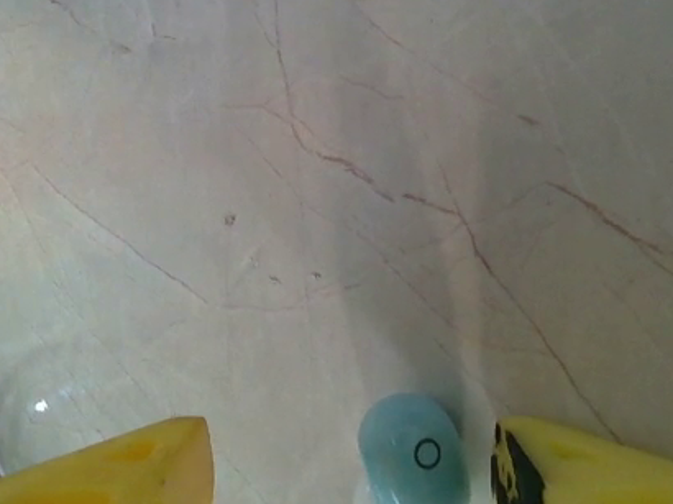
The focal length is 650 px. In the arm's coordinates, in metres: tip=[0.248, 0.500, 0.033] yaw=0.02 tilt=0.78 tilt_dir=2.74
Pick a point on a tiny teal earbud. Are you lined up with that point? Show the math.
Tiny teal earbud: pixel (411, 496)
Where the gripper would land if lowered vertically: (381, 432)
Offset right in the picture ~ 0.007 m
Offset up in the picture ~ -0.007 m
Picture right, in the arm's axes = (cos(yaw), sin(yaw)) = (cos(0.02), sin(0.02)) = (1.000, 0.020)
Picture up, in the arm's axes = (-sin(yaw), cos(yaw)) = (-0.020, 1.000)
Move = offset right * picture right + offset up * picture up = 0.007 * (1.000, 0.020) + (-0.007) * (-0.020, 1.000) = (0.007, -0.007) m
New position = tip + move = (0.248, 0.500) + (0.007, -0.007) = (0.255, 0.493) m
Length of the move = sqrt(0.007**2 + (-0.007)**2) = 0.010 m
Lined up (within 0.02 m)? 0.010 < 0.02, so yes
